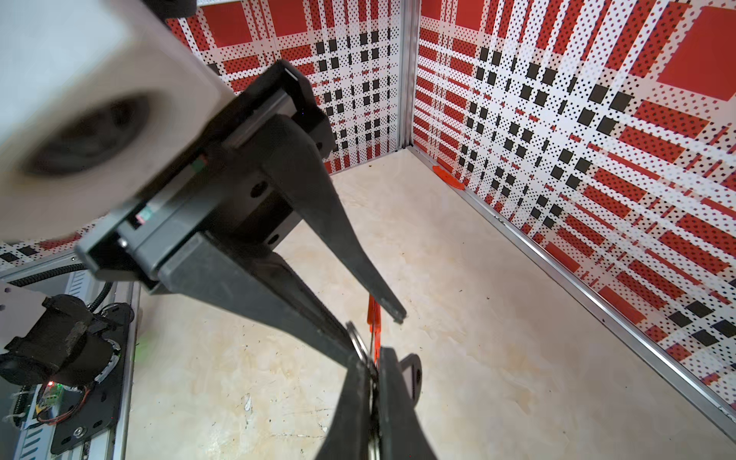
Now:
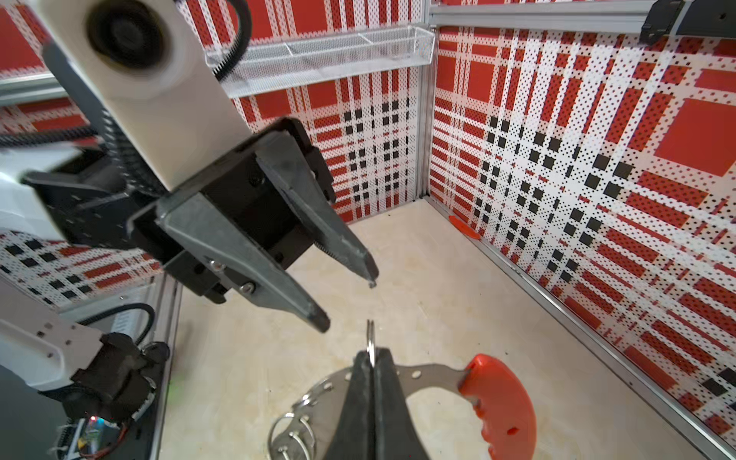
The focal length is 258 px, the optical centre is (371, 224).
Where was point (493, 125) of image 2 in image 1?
[483, 58]
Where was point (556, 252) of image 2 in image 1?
[540, 198]
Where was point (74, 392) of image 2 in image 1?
[11, 361]
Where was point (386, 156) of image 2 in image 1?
[366, 100]
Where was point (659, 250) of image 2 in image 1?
[647, 188]
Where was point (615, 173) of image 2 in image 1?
[612, 105]
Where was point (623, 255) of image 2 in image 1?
[609, 196]
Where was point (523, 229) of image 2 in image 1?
[509, 176]
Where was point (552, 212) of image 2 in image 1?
[540, 154]
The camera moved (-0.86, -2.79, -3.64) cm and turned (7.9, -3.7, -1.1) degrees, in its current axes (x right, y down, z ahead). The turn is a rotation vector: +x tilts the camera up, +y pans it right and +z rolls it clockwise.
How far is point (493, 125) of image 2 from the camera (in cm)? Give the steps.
Match in image 1: (483, 58)
Lens distortion: small, but non-square pixels can throw off triangulation
Estimated depth: about 57.8 cm
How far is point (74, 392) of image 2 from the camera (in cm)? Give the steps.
Match in image 1: (11, 361)
Lens distortion: small, but non-square pixels can throw off triangulation
Estimated depth: about 33.8 cm
